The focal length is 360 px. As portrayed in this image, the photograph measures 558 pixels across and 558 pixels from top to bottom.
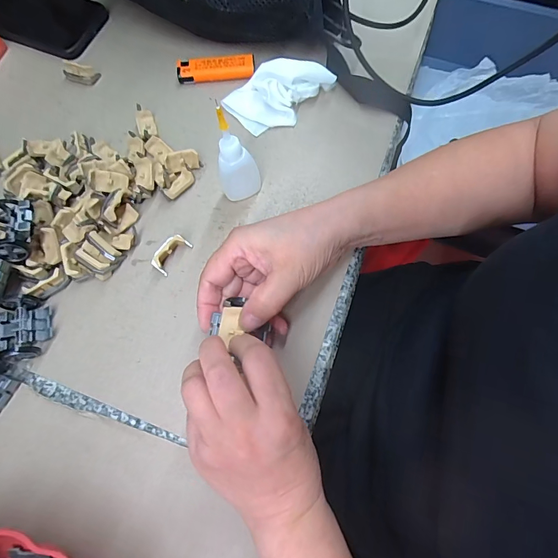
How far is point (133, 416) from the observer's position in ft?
0.919

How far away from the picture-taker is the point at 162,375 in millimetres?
289

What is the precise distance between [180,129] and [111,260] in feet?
0.510

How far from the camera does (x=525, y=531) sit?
15.3 cm

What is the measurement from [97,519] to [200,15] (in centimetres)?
44.9

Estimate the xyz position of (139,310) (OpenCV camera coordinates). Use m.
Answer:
(-0.118, 0.027, 0.307)

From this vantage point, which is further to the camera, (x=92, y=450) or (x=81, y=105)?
(x=81, y=105)

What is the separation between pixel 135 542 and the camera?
0.249m

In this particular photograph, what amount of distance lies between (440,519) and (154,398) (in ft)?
0.684

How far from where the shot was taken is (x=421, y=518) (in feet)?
0.740

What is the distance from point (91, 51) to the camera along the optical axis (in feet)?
1.323

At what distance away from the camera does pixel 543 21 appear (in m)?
0.606

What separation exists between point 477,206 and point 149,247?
0.280 metres

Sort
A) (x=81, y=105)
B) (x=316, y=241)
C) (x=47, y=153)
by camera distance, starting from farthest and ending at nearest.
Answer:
(x=81, y=105)
(x=47, y=153)
(x=316, y=241)

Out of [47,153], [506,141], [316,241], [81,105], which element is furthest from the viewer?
[81,105]

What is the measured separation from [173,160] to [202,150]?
3.5cm

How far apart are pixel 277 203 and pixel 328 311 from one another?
0.110 meters

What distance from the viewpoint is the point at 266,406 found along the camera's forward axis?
0.196 metres

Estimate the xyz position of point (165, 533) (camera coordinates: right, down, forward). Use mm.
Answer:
(-79, 177, 252)

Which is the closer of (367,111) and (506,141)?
(506,141)

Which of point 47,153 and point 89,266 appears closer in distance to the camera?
point 89,266

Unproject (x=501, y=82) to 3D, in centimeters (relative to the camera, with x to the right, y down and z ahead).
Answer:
(40.7, -35.9, 66.4)

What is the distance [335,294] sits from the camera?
1.001ft
